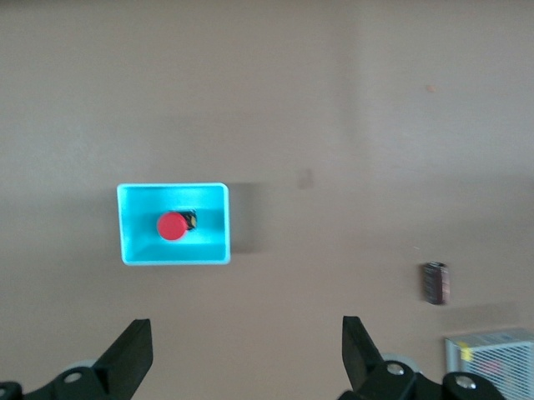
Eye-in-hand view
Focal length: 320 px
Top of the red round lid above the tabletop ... 3 inches
